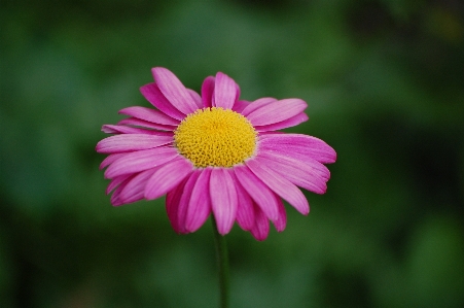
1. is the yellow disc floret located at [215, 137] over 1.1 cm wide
Yes
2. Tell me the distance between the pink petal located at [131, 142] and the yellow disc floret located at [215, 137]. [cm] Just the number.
2.2
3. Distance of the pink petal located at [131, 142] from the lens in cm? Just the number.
20.8
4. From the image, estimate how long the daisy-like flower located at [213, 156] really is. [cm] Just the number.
5.9
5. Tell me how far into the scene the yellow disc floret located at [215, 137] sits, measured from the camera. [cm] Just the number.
21.1
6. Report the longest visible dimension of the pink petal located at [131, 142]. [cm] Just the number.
2.0
